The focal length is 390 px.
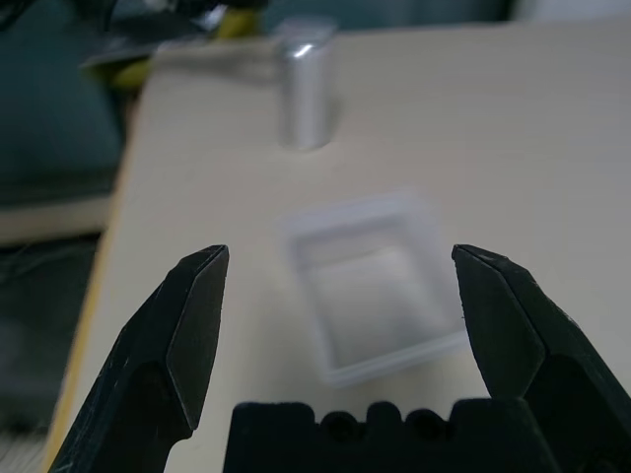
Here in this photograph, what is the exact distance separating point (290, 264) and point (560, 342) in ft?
0.68

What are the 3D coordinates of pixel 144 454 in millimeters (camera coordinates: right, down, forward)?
(-31, 40, 72)

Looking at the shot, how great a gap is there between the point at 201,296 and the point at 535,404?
0.259 feet

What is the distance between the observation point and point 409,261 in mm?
274

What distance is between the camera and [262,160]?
382mm

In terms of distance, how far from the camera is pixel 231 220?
0.31 m

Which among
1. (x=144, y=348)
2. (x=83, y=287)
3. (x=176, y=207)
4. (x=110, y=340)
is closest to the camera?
(x=144, y=348)

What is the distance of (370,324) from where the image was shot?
233 millimetres

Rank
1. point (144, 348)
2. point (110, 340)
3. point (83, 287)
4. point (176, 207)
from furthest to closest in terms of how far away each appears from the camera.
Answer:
1. point (83, 287)
2. point (176, 207)
3. point (110, 340)
4. point (144, 348)

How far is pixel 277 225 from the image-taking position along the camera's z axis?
307 mm

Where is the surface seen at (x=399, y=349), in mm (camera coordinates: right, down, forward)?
(50, 62, 219)

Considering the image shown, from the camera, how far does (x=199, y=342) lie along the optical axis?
0.311 feet

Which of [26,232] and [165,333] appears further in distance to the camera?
[26,232]

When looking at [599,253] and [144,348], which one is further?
[599,253]

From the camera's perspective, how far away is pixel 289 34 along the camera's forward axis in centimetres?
35.6

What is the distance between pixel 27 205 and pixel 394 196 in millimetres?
1468

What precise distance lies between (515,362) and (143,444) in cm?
7.9

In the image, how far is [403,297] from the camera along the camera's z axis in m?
0.25

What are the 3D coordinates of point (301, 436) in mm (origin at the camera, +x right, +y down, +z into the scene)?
(-2, 30, 59)

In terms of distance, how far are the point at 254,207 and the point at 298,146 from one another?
104 millimetres

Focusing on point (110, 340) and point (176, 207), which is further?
point (176, 207)

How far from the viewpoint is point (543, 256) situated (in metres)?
0.28

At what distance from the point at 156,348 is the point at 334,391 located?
0.15 metres
